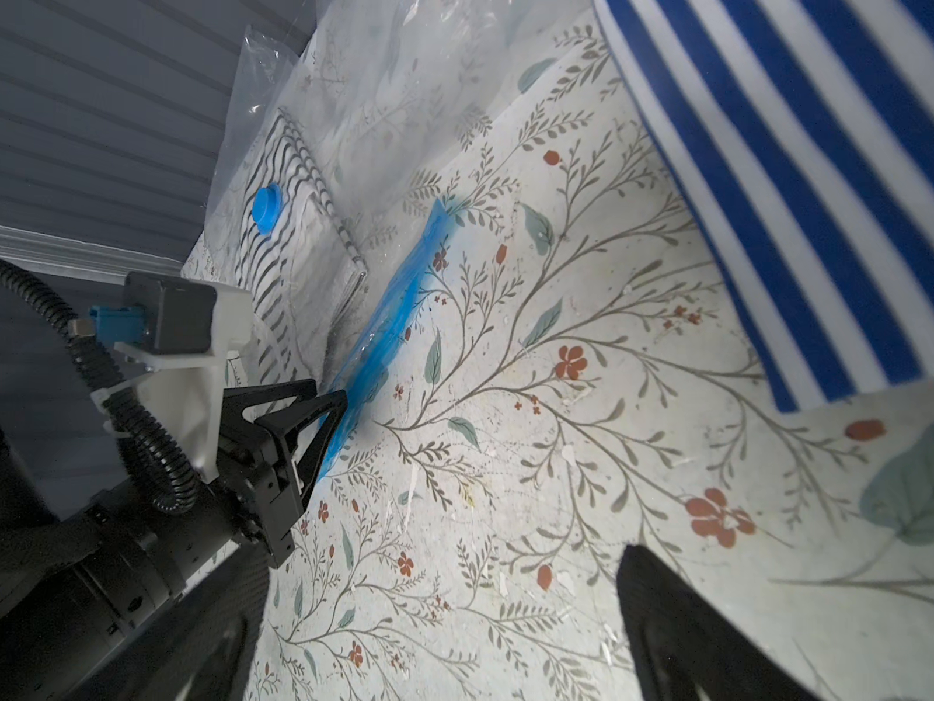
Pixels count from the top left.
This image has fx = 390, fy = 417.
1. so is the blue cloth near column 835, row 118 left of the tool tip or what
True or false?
False.
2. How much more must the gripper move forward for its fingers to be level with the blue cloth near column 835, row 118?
~2.6 centimeters.
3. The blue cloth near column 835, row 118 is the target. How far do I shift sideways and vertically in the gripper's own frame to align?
Right by 7.7 centimeters and up by 9.0 centimeters.
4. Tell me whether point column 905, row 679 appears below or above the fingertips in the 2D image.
Below.
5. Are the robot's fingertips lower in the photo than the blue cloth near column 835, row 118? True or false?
True.
